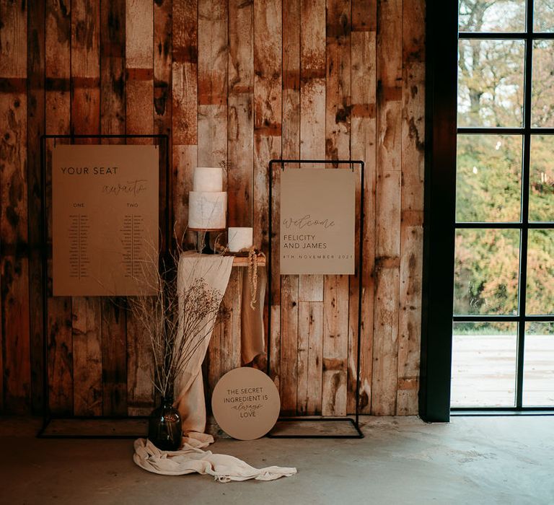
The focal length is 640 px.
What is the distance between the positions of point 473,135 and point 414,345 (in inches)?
47.2

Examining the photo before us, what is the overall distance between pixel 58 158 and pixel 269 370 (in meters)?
1.58

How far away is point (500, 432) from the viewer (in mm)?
3375

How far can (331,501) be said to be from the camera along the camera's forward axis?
8.67ft

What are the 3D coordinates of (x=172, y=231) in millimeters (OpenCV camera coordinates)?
(-563, -115, 3463)

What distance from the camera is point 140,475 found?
286 cm

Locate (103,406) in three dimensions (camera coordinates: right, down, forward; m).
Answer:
(-0.96, 0.85, 3.55)

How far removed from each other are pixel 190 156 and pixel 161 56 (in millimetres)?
542

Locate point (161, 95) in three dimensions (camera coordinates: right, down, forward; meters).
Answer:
(-0.62, -0.84, 3.41)

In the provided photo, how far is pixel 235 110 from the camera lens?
3.43 metres

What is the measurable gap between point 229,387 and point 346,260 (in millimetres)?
895

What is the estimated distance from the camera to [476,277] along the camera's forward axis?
3582 mm

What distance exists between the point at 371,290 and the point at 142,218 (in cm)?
130

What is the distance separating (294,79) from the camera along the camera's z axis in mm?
3426

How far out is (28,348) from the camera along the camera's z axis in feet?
11.6

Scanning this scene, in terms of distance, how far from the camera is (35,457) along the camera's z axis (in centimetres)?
302

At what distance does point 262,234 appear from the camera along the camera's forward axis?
11.5 feet

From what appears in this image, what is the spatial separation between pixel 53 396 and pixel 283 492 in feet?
4.99
